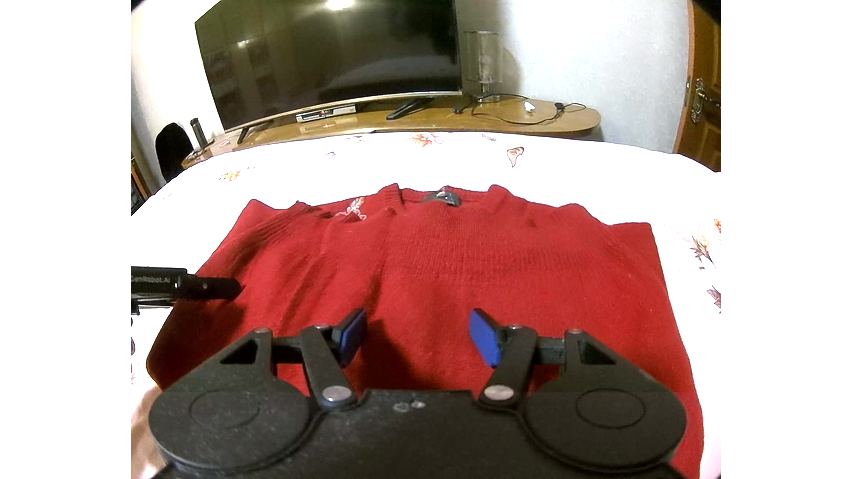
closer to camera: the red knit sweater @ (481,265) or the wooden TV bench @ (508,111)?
the red knit sweater
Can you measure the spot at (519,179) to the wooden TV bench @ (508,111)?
60.6 centimetres
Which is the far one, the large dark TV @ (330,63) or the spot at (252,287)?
the large dark TV @ (330,63)
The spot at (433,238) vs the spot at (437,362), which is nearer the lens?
the spot at (437,362)
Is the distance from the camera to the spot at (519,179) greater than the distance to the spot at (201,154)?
nope
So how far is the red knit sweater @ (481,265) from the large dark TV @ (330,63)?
97.7 centimetres
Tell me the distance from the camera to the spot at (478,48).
74.5 centimetres
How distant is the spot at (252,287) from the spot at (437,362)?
16.9 centimetres
